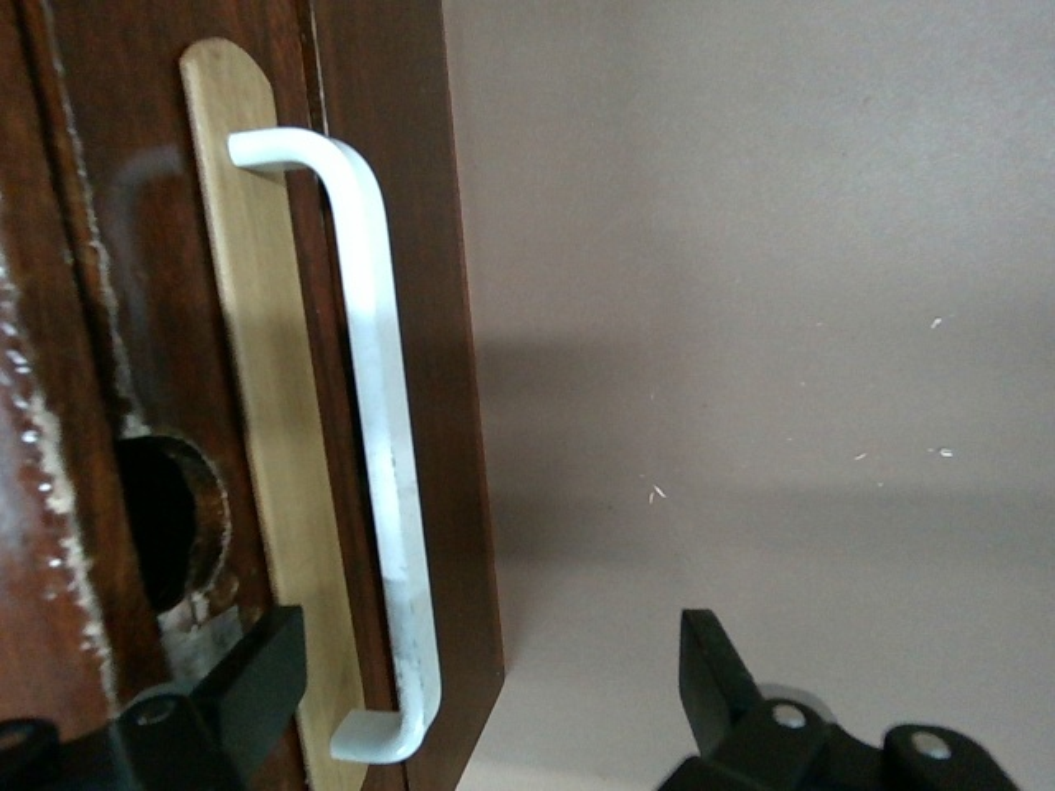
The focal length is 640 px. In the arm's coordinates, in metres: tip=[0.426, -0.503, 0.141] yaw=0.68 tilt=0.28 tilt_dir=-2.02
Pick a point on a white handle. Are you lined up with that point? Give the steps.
White handle: at (371, 737)
Spot straight below the gripper: (590, 469)
Error right in the picture ≈ -0.034 m
Error up in the picture ≈ -0.031 m
Picture right, in the arm's axes = (cos(yaw), sin(yaw)) = (cos(0.68), sin(0.68)) = (0.778, 0.629)
Picture up, in the arm's axes = (-sin(yaw), cos(yaw)) = (-0.629, 0.778)
Move = error right × picture right + error up × picture up = -0.034 × (0.778, 0.629) + (-0.031) × (-0.629, 0.778) = (-0.007, -0.046) m
Goal = tip + move = (0.426, -0.503) + (-0.007, -0.046) = (0.419, -0.549) m
Distance to move = √((-0.007)² + (-0.046)²) = 0.047 m
Lined up (within 0.02 m)? 0.047 ≥ 0.02, so no
